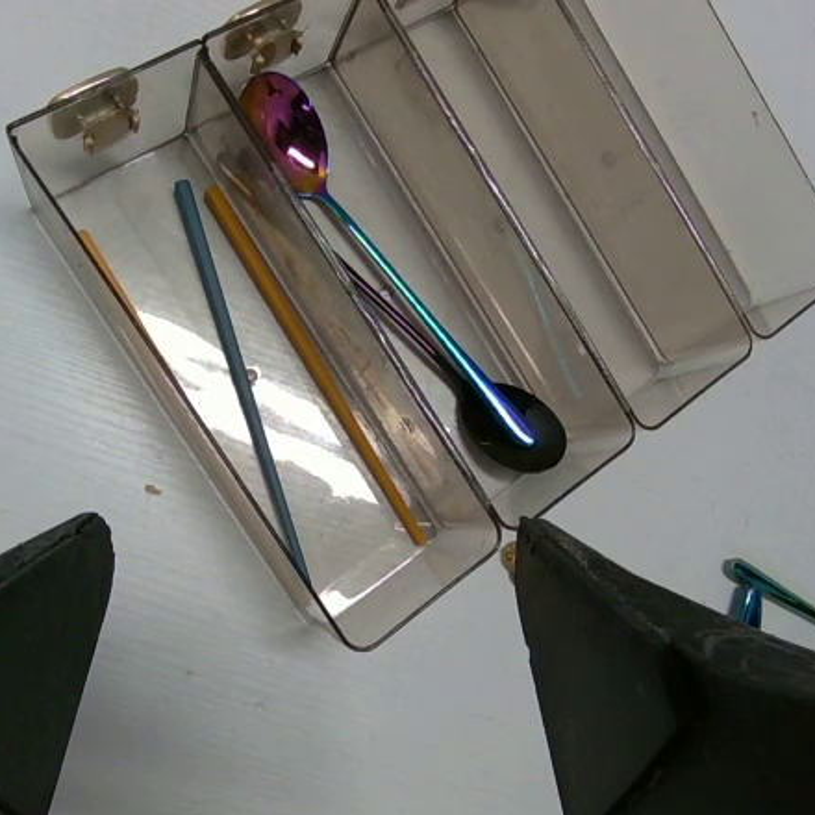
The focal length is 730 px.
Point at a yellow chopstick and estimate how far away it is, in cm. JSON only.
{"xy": [232, 226], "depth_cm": 32.7}
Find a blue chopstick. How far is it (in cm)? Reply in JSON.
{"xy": [188, 204], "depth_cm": 32.2}
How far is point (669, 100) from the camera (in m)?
0.388
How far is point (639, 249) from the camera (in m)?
0.378
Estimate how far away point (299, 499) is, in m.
0.330
